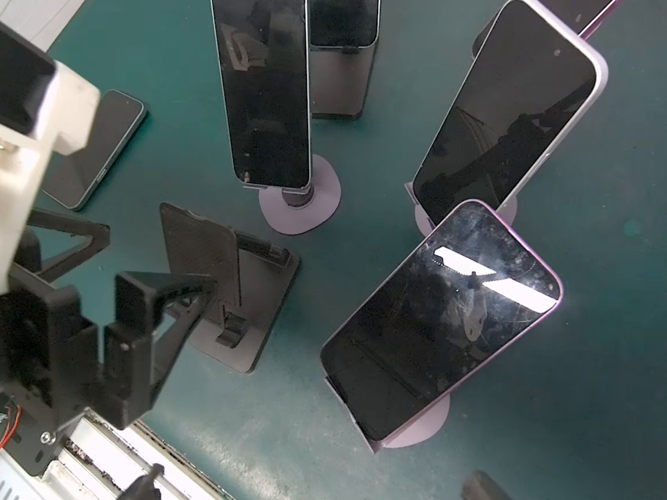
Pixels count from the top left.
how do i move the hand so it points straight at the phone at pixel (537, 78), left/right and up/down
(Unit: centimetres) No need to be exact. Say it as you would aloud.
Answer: Twelve centimetres right / eight centimetres up.
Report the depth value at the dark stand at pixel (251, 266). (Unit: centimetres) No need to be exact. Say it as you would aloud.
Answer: Thirty-eight centimetres.
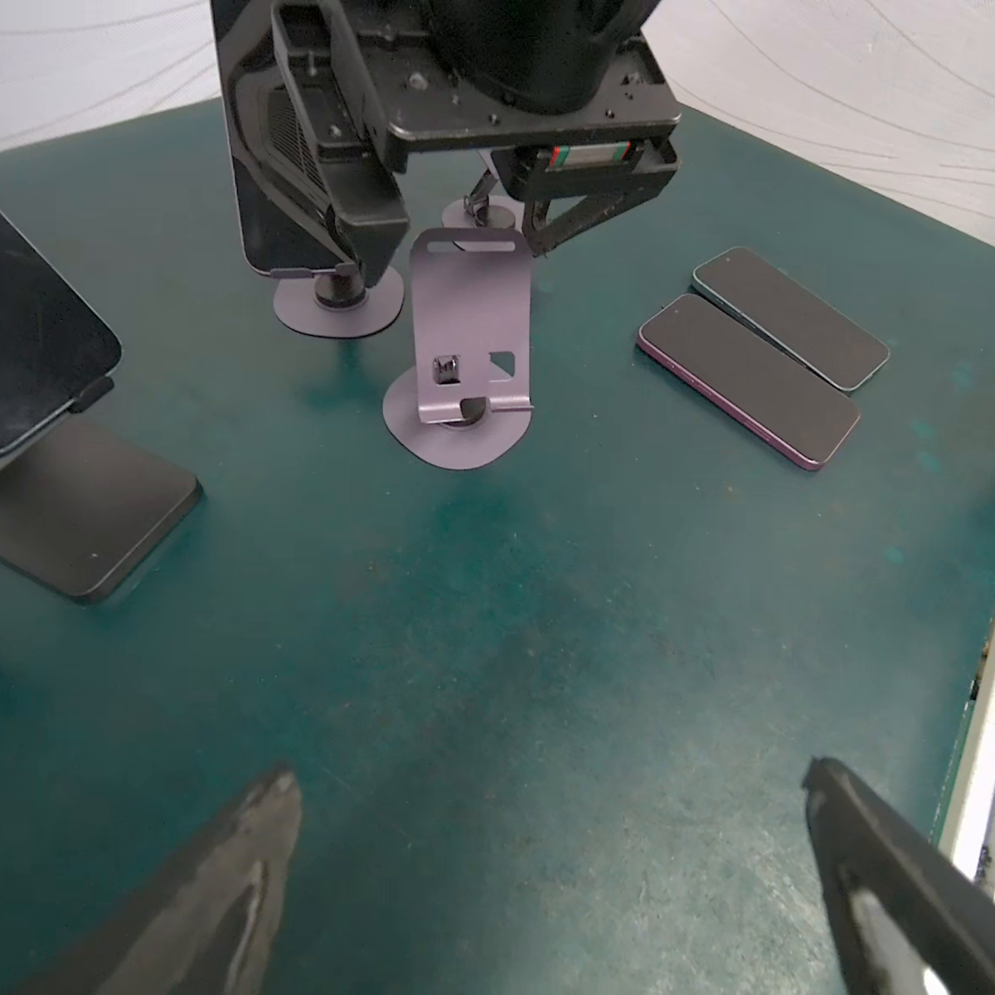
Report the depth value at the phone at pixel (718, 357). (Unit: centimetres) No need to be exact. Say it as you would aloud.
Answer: Thirty-eight centimetres.
